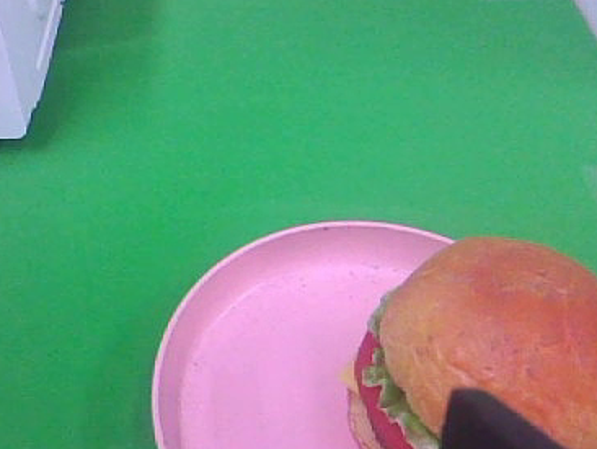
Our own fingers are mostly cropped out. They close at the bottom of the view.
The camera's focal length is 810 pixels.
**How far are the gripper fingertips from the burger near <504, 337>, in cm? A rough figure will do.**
23

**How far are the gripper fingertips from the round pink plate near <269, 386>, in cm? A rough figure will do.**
29

